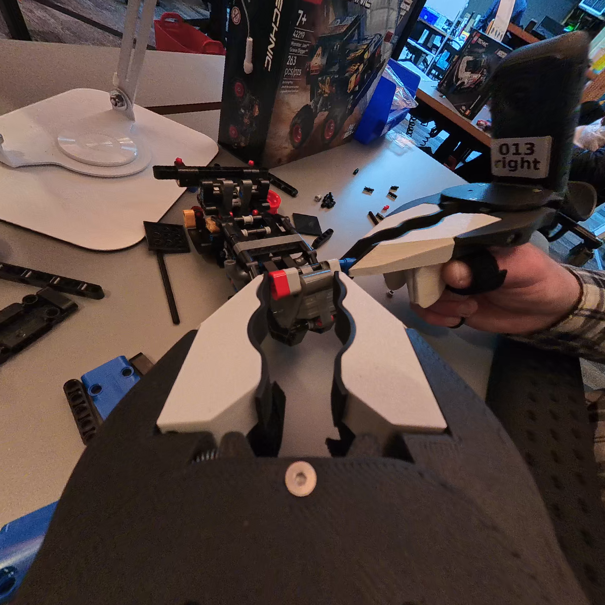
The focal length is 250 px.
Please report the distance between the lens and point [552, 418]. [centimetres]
23.3 cm
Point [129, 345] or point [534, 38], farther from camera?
point [534, 38]
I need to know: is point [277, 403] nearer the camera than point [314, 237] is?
yes
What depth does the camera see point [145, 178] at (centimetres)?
25.3 cm
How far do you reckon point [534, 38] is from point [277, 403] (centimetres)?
287.5 cm
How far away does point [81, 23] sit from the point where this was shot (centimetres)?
190.6 cm
